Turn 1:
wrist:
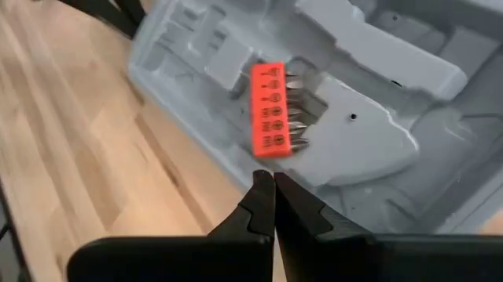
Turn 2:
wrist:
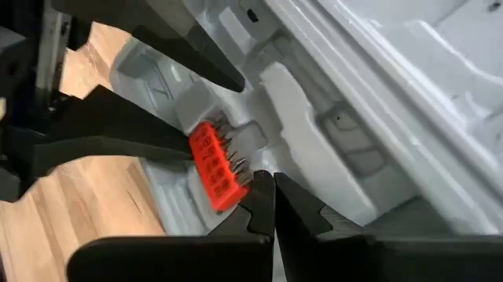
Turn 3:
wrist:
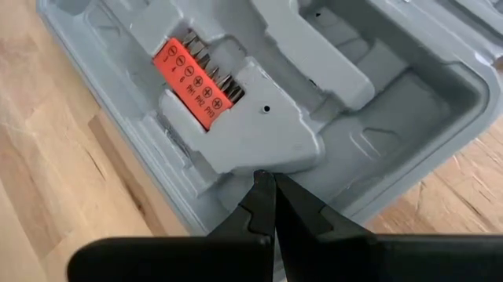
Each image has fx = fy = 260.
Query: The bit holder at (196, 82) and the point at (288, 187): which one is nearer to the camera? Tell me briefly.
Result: That would be the point at (288, 187).
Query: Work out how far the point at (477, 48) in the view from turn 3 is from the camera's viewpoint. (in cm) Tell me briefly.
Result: Close to 8.2 cm.
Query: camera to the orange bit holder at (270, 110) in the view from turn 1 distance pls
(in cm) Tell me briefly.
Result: The orange bit holder at (270, 110) in the view from turn 1 sits about 11.9 cm away.
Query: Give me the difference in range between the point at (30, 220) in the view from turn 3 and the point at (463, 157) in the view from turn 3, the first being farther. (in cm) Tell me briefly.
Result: My estimate is 7.6 cm.
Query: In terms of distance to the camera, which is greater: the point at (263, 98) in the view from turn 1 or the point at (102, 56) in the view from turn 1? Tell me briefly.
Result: The farther one is the point at (102, 56) in the view from turn 1.
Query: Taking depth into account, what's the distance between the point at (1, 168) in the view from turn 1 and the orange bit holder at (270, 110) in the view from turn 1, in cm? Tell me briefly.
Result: That's roughly 40.1 cm.
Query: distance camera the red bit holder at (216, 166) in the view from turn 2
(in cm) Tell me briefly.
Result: That's 13.0 cm.
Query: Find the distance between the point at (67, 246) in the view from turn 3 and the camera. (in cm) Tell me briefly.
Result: About 16.5 cm from the camera.
